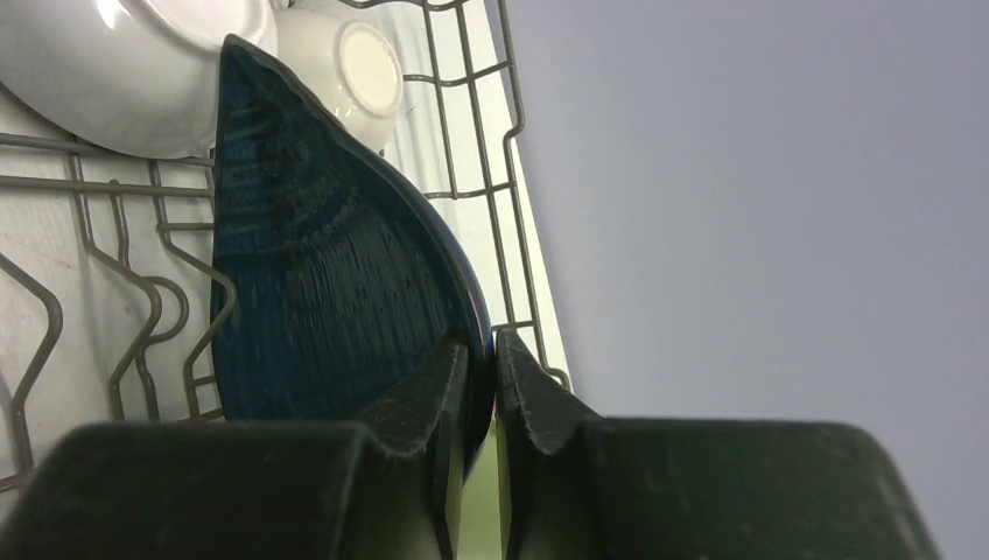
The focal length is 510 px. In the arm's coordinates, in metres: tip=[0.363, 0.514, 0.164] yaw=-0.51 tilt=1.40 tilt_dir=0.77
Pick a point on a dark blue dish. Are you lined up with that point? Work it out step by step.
Dark blue dish: at (328, 280)
Spot straight below the gripper: (343, 360)
Error right in the image ~ -0.010 m
Error up in the image ~ 0.028 m
Image right, in the arm's axes = (cos(yaw), sin(yaw)) = (cos(-0.51), sin(-0.51)) = (0.873, -0.488)
Image up, in the arm's axes = (-sin(yaw), cos(yaw)) = (0.488, 0.873)
Move = error right * image right + error up * image up = -0.010 * (0.873, -0.488) + 0.028 * (0.488, 0.873) = (0.005, 0.029) m
Target = tip + move = (0.363, 0.514) + (0.005, 0.029) = (0.368, 0.543) m
Distance to move = sqrt(0.005**2 + 0.029**2) = 0.029 m
Lined up (within 0.02 m)? 0.029 >= 0.02, so no
